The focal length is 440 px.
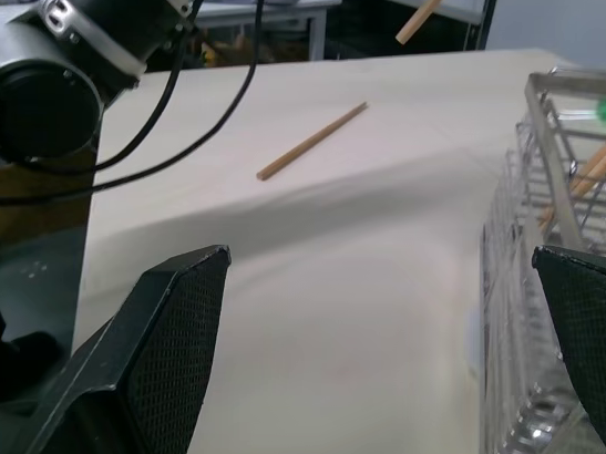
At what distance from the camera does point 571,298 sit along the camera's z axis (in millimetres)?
86

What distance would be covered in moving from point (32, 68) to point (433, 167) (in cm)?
36.9

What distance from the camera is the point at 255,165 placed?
46.5 centimetres

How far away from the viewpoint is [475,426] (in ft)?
0.752

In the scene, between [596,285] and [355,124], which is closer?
[596,285]

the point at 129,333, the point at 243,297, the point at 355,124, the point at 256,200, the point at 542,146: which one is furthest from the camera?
the point at 355,124

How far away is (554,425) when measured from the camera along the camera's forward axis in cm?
16.5

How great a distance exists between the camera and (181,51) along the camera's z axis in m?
0.282

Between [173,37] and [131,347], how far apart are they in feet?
0.834

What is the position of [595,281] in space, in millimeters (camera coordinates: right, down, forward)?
(54, 10, 78)

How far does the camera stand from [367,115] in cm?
58.0

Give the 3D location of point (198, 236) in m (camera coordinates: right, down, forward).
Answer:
(-0.085, 0.008, 0.364)

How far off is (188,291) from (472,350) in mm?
241

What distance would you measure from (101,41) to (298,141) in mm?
283

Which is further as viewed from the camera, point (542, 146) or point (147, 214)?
point (147, 214)

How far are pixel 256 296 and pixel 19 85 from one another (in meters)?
0.184

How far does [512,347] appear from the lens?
20.5cm

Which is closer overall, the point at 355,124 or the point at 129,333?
the point at 129,333

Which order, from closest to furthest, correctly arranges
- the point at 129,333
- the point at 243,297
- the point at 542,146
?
the point at 129,333
the point at 542,146
the point at 243,297

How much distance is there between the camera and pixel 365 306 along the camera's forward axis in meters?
0.303

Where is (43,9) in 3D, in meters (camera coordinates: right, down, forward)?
(-0.145, -0.122, 0.249)

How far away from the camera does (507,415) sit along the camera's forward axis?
0.189 meters

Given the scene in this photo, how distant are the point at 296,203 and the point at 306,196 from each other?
15 millimetres
